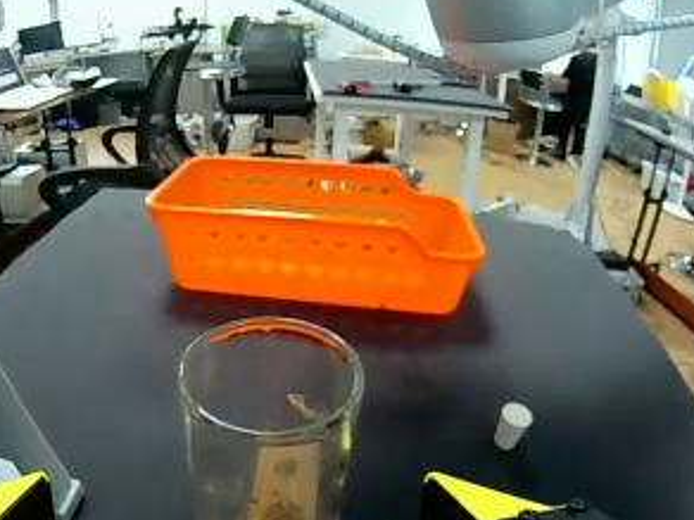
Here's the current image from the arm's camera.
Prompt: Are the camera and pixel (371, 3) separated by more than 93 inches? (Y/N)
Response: Y

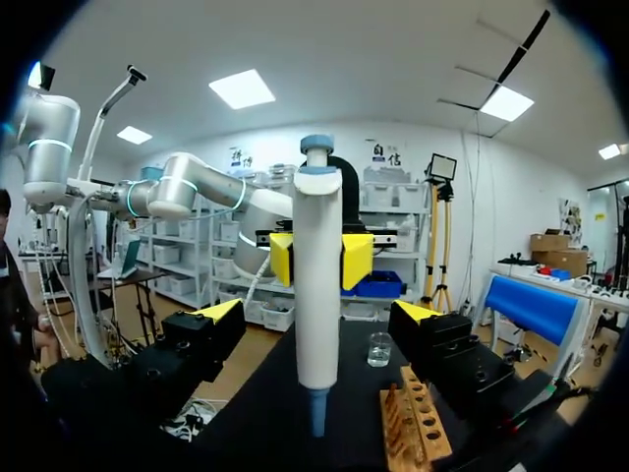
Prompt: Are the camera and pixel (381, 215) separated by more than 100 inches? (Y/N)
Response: N

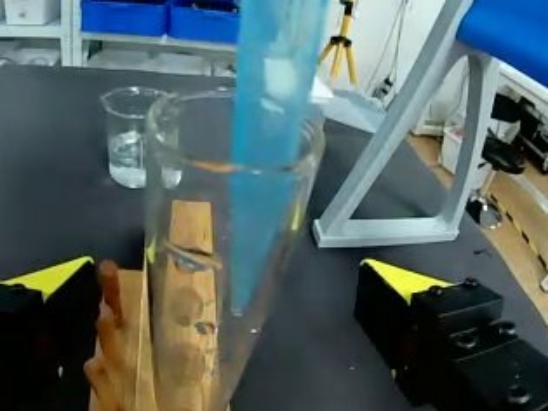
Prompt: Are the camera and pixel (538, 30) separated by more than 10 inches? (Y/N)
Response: N

